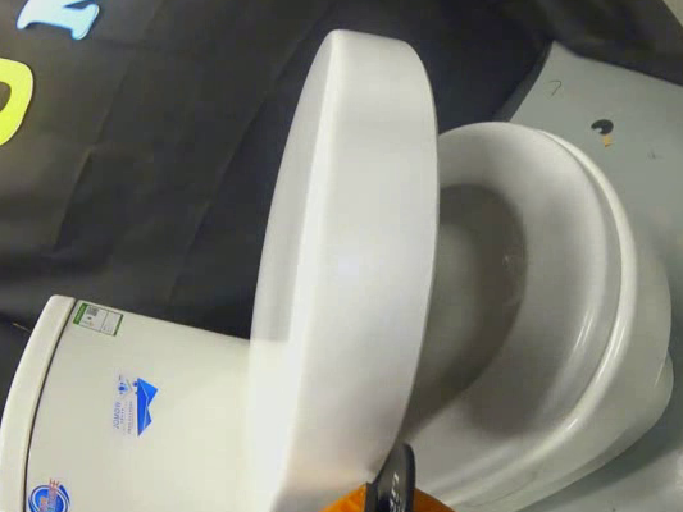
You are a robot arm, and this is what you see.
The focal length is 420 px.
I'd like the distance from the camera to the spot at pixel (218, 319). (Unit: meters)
1.155

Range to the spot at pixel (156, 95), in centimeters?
85.7

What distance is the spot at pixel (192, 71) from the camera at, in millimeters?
843

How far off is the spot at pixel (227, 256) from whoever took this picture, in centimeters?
107.6

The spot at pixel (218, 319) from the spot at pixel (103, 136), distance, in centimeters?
66.1

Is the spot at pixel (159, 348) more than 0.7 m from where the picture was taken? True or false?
false

